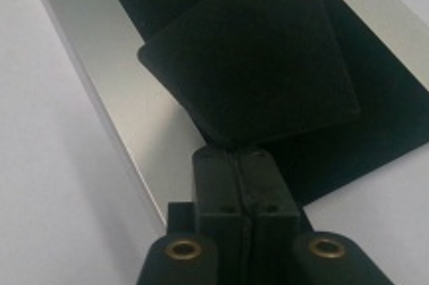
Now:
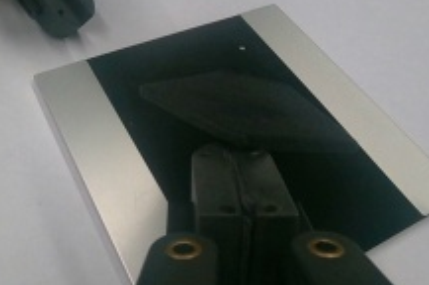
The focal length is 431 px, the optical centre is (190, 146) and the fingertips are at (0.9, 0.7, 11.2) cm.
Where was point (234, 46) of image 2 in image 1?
out of view
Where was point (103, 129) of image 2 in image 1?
[114, 35]
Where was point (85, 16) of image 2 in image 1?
out of view
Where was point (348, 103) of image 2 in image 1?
[380, 8]
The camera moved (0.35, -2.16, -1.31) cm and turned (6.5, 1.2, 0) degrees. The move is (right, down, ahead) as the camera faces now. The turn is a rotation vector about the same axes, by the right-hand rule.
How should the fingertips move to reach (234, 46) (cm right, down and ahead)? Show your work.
Same point in image 1: out of view, so can't triangulate
Depth ≈ 25.9 cm
Right of the camera = (x - centre x) × depth / focal length = (234 - 190) × 25.9 / 431 = 2.6 cm
Down from the camera = (y - centre y) × depth / focal length = (46 - 146) × 25.9 / 431 = -6.0 cm
From the fingertips = (right, down, depth) - fingertips = (2.6, -6.0, 25.9) - (0.9, 0.7, 11.2) = (1.7, -6.7, 14.7) cm
Between the fingers? no
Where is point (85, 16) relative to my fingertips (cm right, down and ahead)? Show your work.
Same point in image 1: out of view, so can't triangulate
Depth ≈ 24.3 cm
Right of the camera = (x - centre x) × depth / focal length = (85 - 190) × 24.3 / 431 = -5.9 cm
Down from the camera = (y - centre y) × depth / focal length = (16 - 146) × 24.3 / 431 = -7.3 cm
From the fingertips = (right, down, depth) - fingertips = (-5.9, -7.3, 24.3) - (0.9, 0.7, 11.2) = (-6.8, -8.0, 13.1) cm
Between the fingers? no
